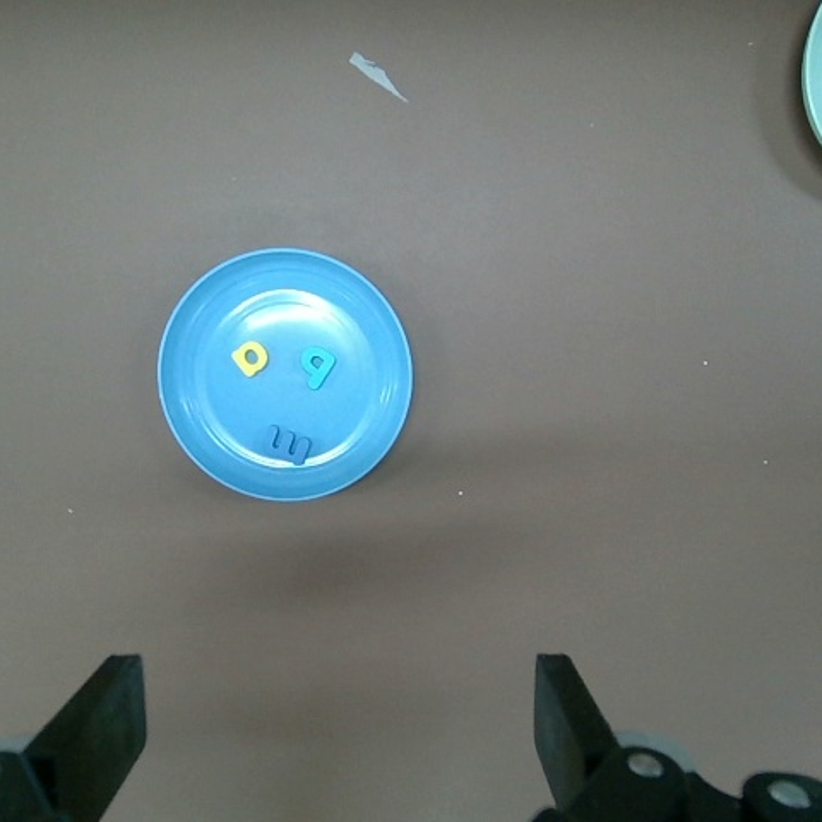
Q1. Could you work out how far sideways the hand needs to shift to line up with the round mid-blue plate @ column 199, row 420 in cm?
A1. left: 13.7

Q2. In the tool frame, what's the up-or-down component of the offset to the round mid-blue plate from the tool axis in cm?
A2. up: 2.9

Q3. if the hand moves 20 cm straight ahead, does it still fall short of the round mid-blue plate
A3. Yes

